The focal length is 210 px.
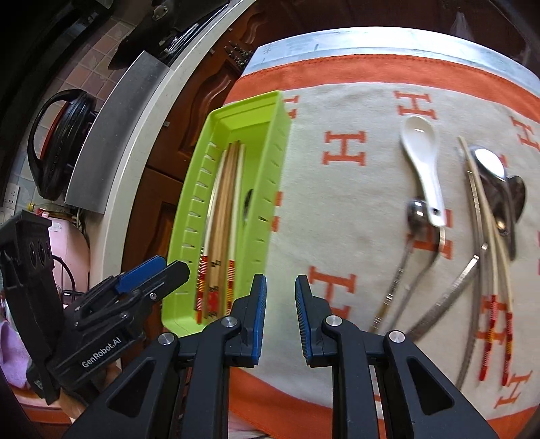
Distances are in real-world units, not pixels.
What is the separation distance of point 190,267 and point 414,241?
0.258 meters

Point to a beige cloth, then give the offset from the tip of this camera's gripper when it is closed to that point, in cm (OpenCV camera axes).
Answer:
(337, 209), offset (5.5, -5.8, 6.4)

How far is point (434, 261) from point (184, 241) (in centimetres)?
27.4

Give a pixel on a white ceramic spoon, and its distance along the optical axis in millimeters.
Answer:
(421, 158), 159 millimeters

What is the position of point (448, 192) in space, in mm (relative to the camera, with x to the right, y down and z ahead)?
(158, -37, 143)

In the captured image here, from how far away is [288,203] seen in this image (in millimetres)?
218

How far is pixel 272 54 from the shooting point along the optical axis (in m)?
0.304

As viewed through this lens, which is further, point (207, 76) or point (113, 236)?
point (207, 76)

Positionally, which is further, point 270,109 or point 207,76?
point 207,76

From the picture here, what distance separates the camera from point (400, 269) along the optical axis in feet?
0.511

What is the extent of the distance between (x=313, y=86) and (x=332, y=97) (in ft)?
0.133

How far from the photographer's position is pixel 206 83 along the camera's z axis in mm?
377

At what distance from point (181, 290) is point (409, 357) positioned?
258mm

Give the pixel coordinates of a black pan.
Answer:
(60, 145)

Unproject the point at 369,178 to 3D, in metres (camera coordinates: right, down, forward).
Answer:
(0.087, -0.052, 0.183)

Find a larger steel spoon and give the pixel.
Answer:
(496,176)

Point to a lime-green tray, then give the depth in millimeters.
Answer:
(274,152), 204 millimeters

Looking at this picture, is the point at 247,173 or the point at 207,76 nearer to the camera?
the point at 247,173

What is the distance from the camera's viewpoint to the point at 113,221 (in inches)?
10.20

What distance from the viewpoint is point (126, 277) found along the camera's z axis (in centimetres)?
15.3

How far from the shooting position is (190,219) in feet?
0.812

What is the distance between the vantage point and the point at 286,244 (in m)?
0.211
